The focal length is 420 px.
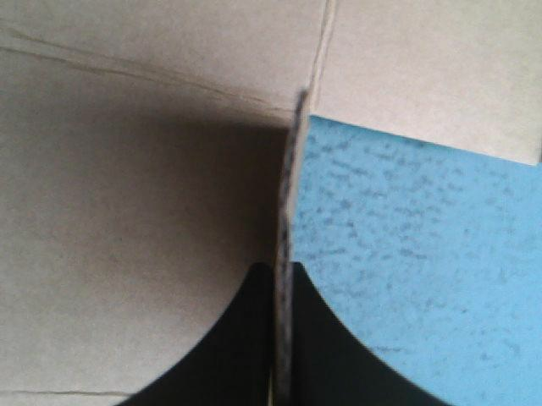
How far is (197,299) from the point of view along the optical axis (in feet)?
0.540

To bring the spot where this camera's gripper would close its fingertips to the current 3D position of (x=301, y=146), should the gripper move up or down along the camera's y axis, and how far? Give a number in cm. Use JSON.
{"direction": "up", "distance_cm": 4.7}

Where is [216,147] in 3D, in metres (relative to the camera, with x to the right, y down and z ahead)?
(-0.020, -0.013, 0.153)

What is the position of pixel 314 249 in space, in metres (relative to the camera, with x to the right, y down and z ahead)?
(0.019, 0.029, 0.179)

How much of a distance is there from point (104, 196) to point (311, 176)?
0.078m

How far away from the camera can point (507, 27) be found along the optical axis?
18.2 centimetres

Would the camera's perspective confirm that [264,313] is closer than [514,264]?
Yes

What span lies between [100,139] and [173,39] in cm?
4.2

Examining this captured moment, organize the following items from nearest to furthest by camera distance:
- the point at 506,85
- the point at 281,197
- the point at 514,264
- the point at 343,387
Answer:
the point at 343,387
the point at 281,197
the point at 506,85
the point at 514,264

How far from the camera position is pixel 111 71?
0.138m

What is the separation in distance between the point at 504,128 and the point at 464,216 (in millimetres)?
44

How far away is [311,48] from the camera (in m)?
0.157

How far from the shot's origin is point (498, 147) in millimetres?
195

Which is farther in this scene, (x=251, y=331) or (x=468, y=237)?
(x=468, y=237)

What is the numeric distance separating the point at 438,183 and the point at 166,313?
130mm

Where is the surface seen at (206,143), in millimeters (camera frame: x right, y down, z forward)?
(-23, -14, 152)

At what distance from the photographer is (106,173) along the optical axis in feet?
0.472

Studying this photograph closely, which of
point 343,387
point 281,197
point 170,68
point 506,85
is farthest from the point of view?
point 506,85

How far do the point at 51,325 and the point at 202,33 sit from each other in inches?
4.53

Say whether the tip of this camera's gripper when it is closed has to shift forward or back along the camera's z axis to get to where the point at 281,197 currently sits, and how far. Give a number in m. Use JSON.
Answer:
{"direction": "forward", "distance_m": 0.042}

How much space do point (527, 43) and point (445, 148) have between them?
0.195 feet

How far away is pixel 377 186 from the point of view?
0.182 metres

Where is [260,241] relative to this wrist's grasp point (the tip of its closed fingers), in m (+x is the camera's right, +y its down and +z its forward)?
(-0.005, -0.009, 0.044)

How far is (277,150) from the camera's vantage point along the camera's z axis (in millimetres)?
161

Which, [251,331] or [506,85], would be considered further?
[506,85]

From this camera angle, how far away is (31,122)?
0.437ft

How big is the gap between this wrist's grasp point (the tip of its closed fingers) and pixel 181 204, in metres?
0.052
